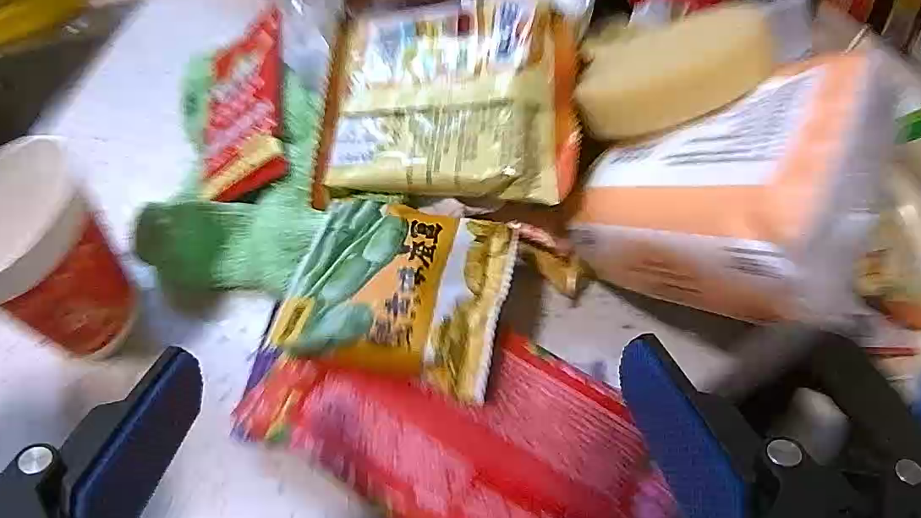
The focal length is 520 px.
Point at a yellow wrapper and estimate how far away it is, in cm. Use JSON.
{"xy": [398, 289], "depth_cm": 16.8}
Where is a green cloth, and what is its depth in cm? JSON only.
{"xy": [201, 244], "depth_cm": 20.8}
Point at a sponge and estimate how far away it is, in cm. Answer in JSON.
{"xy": [657, 79], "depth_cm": 16.2}
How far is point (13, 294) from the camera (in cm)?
13.4
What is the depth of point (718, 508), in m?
0.061
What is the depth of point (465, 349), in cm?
15.4
